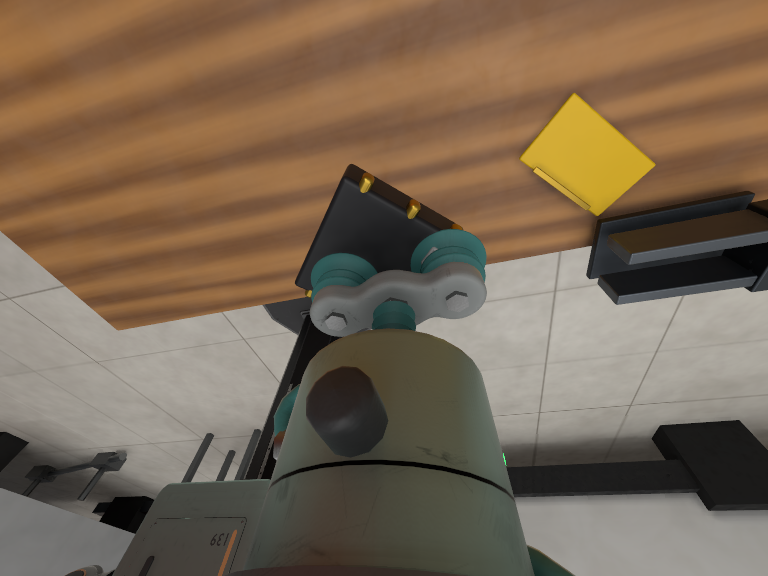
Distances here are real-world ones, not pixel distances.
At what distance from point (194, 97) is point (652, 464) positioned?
310.4cm

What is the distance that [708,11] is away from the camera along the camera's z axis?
0.221 metres

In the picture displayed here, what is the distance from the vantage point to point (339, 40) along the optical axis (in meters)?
0.242

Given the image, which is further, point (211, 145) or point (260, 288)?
point (260, 288)

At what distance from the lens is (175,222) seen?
0.356 meters

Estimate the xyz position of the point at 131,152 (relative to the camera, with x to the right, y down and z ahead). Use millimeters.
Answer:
(-270, -145, 307)

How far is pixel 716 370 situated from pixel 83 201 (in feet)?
9.351

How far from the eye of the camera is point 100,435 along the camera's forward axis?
279.7 centimetres

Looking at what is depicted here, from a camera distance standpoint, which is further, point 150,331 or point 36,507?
point 36,507

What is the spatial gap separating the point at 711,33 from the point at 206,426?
10.855 feet

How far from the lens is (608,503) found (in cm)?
200.3

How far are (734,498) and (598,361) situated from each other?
122.0 centimetres

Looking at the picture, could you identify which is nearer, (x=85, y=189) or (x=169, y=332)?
(x=85, y=189)

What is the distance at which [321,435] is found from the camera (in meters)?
0.044

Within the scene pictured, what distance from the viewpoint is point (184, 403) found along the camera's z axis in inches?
91.76

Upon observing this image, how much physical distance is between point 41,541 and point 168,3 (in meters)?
4.661

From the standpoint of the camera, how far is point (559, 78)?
0.821 feet

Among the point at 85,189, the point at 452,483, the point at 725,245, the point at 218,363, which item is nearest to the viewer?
the point at 452,483

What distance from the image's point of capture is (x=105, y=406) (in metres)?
2.428

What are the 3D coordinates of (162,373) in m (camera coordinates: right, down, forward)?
(-1.604, 0.619, 2.078)

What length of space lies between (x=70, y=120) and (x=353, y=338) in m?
0.422

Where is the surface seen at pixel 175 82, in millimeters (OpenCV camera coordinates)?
(-193, -191, 266)

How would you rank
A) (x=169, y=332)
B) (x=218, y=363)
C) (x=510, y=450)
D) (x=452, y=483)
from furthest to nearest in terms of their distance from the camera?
1. (x=510, y=450)
2. (x=218, y=363)
3. (x=169, y=332)
4. (x=452, y=483)
